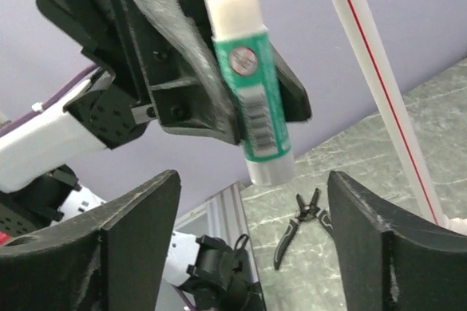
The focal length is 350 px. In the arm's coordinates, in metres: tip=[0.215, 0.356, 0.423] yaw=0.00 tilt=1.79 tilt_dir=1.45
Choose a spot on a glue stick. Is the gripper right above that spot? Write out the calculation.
Glue stick: at (254, 89)
Going straight down, the gripper lands at: (253, 178)
Offset right in the image ≈ 0.022 m
Offset up in the image ≈ 0.001 m
Image right, in the arm's axes = (cos(yaw), sin(yaw)) = (cos(0.00), sin(0.00)) = (1.000, 0.000)
Image up, in the arm's axes = (-sin(yaw), cos(yaw)) = (0.000, 1.000)
Move = offset right × image right + offset up × image up = 0.022 × (1.000, 0.000) + 0.001 × (0.000, 1.000) = (0.022, 0.001) m
New position = tip + move = (0.215, 0.356) + (0.022, 0.001) = (0.237, 0.357) m
Length of the move = √(0.022² + 0.001²) = 0.022 m
Lined up (within 0.02 m)? 0.022 ≥ 0.02, so no
